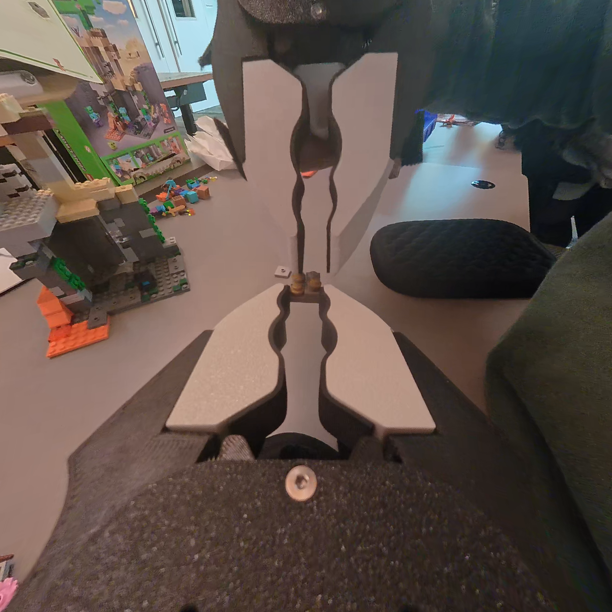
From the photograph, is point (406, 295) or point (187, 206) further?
point (187, 206)

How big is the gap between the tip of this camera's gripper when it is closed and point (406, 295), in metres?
0.157

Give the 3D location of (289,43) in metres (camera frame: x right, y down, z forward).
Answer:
(-0.007, -0.112, 0.110)

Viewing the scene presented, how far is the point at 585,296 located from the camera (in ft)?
0.505

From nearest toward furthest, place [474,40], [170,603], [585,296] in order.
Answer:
[170,603], [585,296], [474,40]

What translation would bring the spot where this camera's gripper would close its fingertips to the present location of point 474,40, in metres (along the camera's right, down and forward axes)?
(0.116, -0.172, 0.031)

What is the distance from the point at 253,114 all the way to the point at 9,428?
0.893 feet

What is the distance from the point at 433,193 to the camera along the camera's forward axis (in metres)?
0.419

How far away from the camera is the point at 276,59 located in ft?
0.378

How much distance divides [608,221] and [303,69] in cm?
22.0

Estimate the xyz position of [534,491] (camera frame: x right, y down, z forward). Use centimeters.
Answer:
(11.9, 9.7, 13.4)

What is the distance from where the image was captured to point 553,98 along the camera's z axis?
0.199 m

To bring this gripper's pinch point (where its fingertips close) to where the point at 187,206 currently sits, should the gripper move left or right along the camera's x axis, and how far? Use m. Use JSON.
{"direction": "left", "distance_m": 0.200}

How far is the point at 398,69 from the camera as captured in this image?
105 mm

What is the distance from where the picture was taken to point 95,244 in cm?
28.7

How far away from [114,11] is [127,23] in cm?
2.2

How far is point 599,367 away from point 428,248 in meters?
0.181

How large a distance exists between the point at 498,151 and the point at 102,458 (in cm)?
75.0

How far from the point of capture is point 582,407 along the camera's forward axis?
124 mm

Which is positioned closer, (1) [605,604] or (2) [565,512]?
(1) [605,604]

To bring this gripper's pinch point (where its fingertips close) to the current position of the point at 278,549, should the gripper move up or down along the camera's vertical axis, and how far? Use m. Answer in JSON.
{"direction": "down", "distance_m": 0.048}

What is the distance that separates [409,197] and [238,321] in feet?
1.349

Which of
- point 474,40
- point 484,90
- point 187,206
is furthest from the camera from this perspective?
point 187,206

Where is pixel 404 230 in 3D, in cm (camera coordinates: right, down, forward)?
(11.9, -9.2, 31.1)

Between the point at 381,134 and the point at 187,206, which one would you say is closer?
the point at 381,134

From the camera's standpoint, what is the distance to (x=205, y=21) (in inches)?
174.15

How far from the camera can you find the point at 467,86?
196mm
